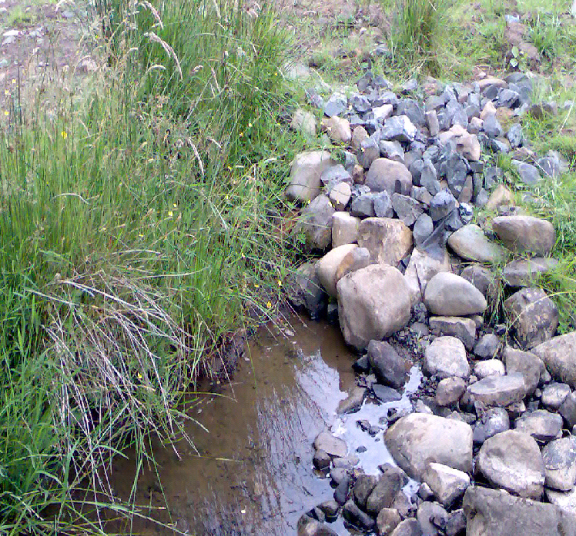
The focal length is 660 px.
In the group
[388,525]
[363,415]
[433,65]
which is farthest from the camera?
[433,65]

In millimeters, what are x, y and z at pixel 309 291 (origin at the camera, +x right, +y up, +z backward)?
(121, -132, -3646)

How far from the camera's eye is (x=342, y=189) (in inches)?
153

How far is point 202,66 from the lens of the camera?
11.9ft

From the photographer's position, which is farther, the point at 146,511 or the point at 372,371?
the point at 372,371

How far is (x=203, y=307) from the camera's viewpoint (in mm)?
3014

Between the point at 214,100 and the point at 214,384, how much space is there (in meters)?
1.54

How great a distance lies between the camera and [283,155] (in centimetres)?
399

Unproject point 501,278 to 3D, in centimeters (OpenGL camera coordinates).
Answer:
(113, -6, -348)

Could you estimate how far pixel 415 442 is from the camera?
9.25 feet

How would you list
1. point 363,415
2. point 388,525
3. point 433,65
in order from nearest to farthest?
point 388,525
point 363,415
point 433,65

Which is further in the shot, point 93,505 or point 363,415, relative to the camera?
point 363,415

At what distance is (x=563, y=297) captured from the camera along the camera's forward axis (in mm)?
3367

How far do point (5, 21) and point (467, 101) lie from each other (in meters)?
3.58

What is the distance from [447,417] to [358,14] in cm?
380

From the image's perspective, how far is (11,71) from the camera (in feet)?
14.8

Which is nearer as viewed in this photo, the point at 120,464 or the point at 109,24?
the point at 120,464

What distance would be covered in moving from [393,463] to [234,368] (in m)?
0.91

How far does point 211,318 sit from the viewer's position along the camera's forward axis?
10.2 feet

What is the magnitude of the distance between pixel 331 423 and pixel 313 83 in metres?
2.48

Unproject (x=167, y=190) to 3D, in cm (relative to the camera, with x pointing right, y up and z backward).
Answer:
(-52, 34, -287)

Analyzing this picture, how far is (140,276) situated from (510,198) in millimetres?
2260

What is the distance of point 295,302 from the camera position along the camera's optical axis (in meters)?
3.71
